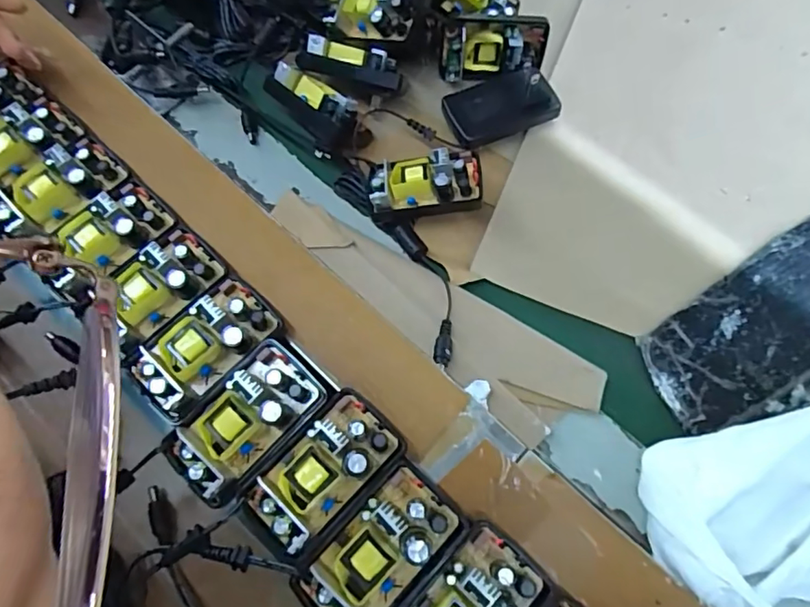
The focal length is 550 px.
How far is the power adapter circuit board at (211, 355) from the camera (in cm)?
30.7
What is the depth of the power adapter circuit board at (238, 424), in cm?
28.8
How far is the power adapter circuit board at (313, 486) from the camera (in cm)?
28.1
